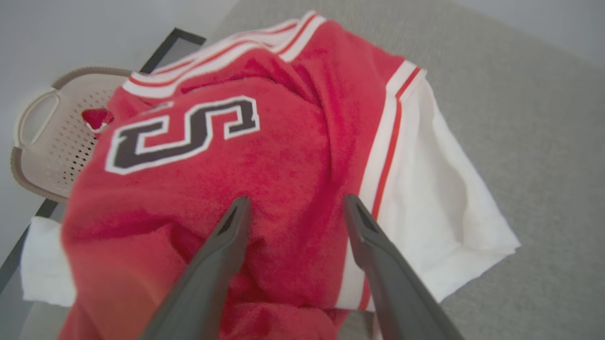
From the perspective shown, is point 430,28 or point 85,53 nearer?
point 430,28

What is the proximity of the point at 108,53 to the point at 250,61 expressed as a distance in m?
0.525

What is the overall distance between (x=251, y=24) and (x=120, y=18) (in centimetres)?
41.8

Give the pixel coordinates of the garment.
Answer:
[265,156]

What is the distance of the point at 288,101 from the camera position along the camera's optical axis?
0.142m

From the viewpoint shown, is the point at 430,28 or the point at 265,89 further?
the point at 430,28

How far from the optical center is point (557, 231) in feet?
0.512

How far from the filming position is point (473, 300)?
0.457ft

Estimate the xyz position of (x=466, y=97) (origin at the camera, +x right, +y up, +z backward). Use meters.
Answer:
(0.146, 0.059, -0.202)

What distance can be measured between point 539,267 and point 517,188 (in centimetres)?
5.5

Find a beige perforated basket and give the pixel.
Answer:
[43, 141]

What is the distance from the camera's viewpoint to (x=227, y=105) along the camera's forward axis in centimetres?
13.2

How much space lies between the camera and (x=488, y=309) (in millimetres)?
138

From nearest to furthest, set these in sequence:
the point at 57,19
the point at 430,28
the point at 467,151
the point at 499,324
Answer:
1. the point at 499,324
2. the point at 467,151
3. the point at 430,28
4. the point at 57,19

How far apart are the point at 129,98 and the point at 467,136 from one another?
25.0 cm

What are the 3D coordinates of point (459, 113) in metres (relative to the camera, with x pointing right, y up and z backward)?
(0.133, 0.042, -0.194)

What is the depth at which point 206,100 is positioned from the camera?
0.133 meters

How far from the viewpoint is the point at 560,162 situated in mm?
179

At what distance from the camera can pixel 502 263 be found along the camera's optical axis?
0.483ft
